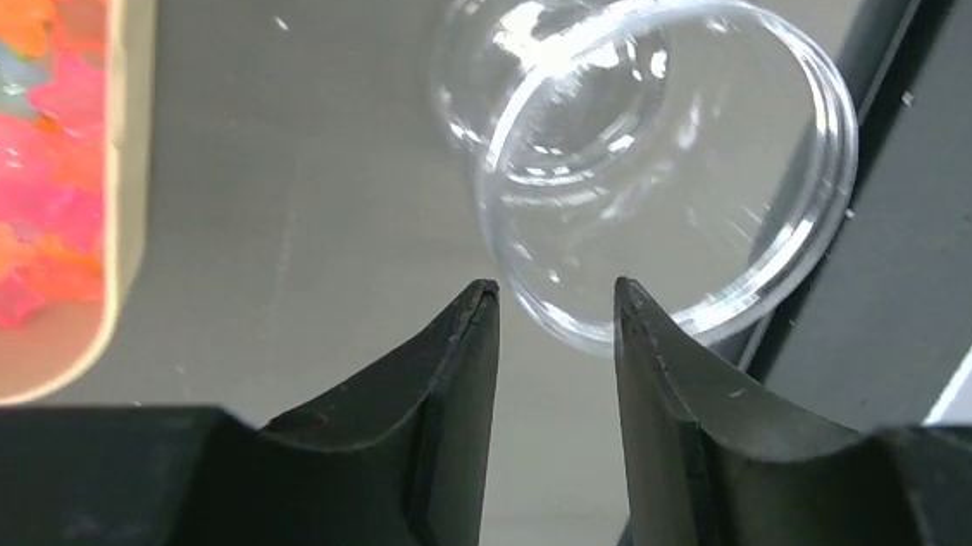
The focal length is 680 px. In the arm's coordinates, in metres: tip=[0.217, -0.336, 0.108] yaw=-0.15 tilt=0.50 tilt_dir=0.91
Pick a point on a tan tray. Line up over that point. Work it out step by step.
Tan tray: pixel (37, 359)
Where the gripper would land: (485, 153)
Error right in the image ≈ -0.135 m
Error up in the image ≈ -0.035 m
Image right, in the arm's axes = (cos(yaw), sin(yaw)) = (cos(-0.15), sin(-0.15)) = (0.989, -0.149)
Image up, in the arm's axes = (-sin(yaw), cos(yaw)) = (0.149, 0.989)
Move = error right * image right + error up * image up = -0.135 * (0.989, -0.149) + (-0.035) * (0.149, 0.989) = (-0.139, -0.014) m
New position = tip + move = (0.217, -0.336) + (-0.139, -0.014) = (0.078, -0.350) m
Length of the move = sqrt((-0.139)^2 + (-0.014)^2) = 0.140 m
Already lined up (within 0.02 m)? 0.140 >= 0.02, so no
